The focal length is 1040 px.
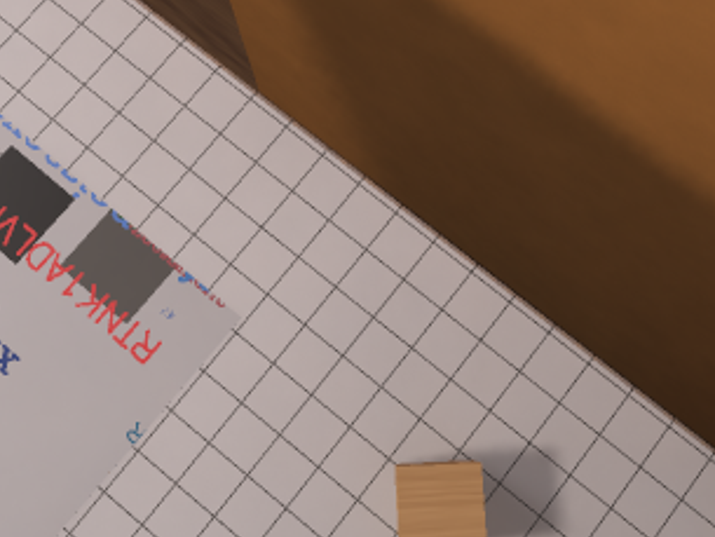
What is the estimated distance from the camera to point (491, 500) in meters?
0.43

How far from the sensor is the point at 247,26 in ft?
3.63

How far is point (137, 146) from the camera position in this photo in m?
0.46

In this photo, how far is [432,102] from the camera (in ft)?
2.90

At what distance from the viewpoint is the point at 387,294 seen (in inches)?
17.50

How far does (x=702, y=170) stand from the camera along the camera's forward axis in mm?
629

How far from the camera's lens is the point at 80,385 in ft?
1.44

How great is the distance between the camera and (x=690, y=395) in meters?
1.14

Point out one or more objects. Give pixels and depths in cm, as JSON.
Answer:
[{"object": "cube", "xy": [439, 507], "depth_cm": 40.0}]
